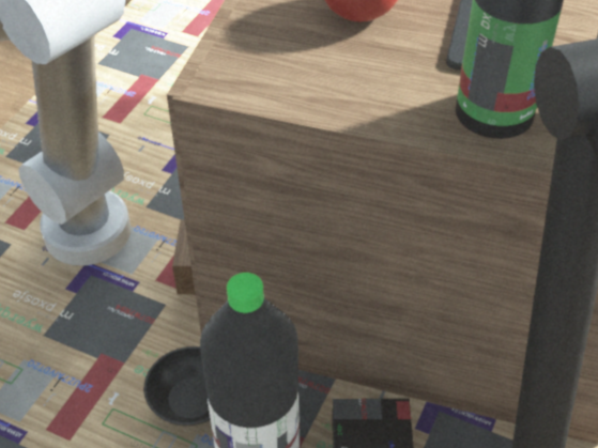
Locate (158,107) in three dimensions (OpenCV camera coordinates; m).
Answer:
(-0.212, -0.176, 1.383)

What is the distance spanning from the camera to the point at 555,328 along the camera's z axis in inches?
24.80

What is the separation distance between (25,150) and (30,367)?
14.91 inches

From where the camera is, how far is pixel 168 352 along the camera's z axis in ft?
3.437

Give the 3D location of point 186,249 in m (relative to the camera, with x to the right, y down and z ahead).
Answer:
(-0.138, 0.031, 1.118)

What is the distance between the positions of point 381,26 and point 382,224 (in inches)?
7.61

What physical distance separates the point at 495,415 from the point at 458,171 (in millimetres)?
370

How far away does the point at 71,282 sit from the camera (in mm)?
1157

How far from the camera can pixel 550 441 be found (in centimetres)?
70.1

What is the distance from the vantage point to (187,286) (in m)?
1.130

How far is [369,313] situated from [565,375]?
1.040ft

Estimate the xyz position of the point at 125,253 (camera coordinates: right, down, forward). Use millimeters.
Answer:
(-226, 39, 1189)

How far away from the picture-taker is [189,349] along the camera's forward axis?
1051 millimetres

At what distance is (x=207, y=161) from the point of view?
853mm

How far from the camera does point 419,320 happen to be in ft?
3.059

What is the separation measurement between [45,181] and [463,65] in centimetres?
54.3

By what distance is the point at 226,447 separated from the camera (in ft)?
2.919
